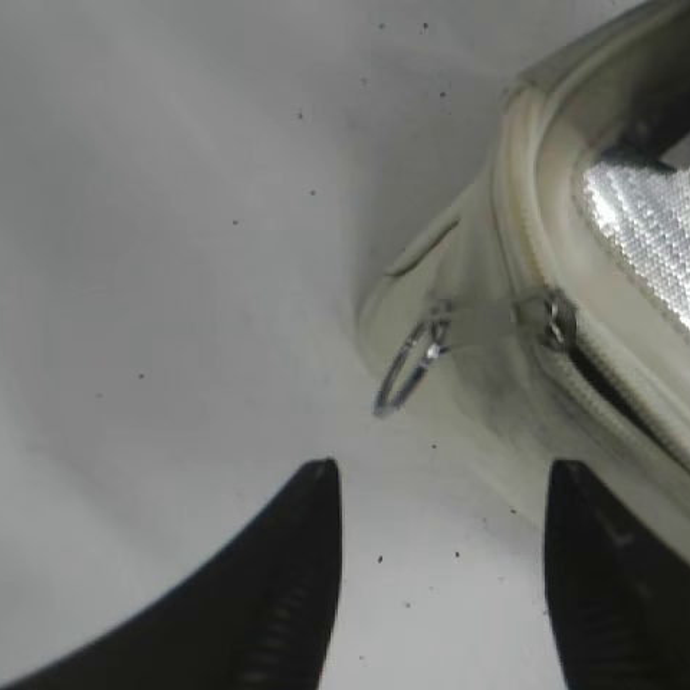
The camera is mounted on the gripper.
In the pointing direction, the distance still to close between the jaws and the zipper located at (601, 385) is 2 cm.
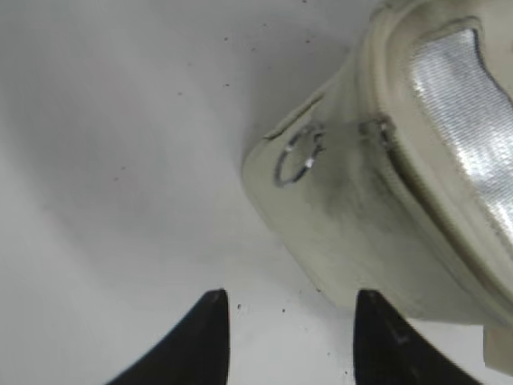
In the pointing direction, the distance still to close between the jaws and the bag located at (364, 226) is 7 cm.
